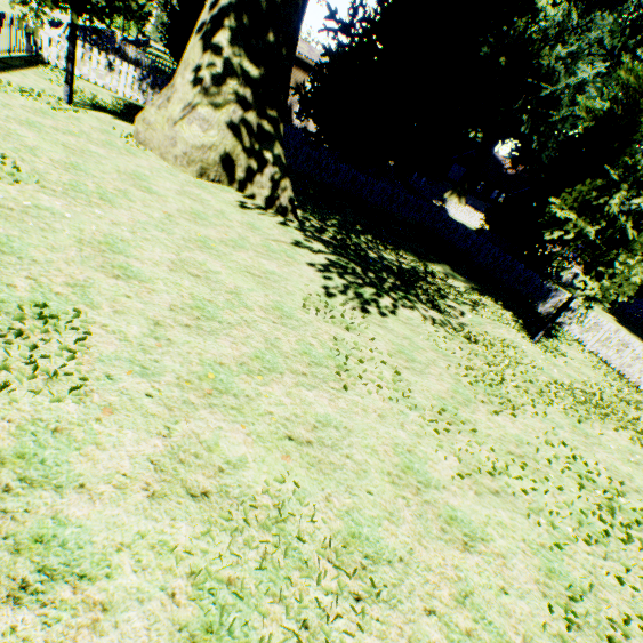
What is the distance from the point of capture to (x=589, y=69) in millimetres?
38523

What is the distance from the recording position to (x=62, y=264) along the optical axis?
4944mm

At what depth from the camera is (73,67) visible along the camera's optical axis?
35.8 ft

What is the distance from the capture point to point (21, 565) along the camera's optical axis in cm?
228

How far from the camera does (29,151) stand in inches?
293

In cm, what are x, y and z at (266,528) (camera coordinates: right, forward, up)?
(-49, 319, -184)

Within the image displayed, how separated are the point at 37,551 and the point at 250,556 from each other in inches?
58.9

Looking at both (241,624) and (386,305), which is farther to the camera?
(386,305)

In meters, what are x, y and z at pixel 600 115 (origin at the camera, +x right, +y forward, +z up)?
(18.25, 24.74, 13.47)

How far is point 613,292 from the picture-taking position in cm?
1042

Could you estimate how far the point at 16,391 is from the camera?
3.21 m

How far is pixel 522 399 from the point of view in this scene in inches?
318

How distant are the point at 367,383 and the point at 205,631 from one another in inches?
149

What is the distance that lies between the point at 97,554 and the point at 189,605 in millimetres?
739

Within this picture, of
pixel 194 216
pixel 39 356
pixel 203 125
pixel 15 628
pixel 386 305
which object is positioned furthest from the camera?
pixel 203 125

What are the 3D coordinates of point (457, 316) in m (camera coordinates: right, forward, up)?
(4.42, 12.06, 0.14)

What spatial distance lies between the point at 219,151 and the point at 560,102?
42.3m

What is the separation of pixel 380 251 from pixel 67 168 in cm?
1009

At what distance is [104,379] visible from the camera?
147 inches

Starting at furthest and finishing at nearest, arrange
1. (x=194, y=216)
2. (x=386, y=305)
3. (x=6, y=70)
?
1. (x=6, y=70)
2. (x=386, y=305)
3. (x=194, y=216)

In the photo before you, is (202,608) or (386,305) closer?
(202,608)

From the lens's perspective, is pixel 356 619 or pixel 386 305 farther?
pixel 386 305

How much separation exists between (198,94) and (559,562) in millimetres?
12526
